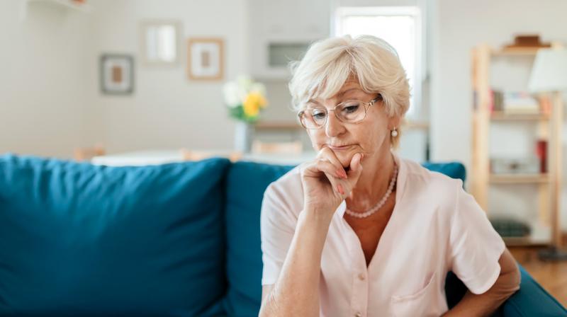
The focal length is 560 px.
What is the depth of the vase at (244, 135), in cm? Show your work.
Endpoints: (243, 121), (242, 152)
Real size ≈ 22.6 cm
Size in pixels = √((243 − 242)² + (152 − 121)²) = 31 px
Depth = focal length × real size / size in pixels = 560 × 22.6 / 31 = 408.3 cm
